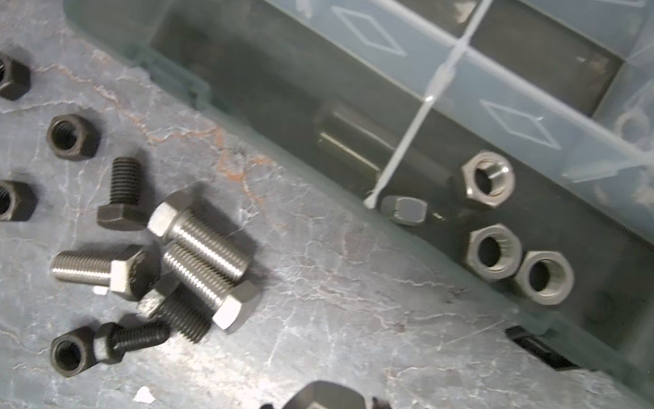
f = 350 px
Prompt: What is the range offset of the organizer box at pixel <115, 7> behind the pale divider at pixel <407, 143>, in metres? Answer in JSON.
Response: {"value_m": 0.034}

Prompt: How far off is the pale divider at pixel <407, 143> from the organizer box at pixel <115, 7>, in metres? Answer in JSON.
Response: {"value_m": 0.145}

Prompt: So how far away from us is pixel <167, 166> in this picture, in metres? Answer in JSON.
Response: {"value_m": 0.191}

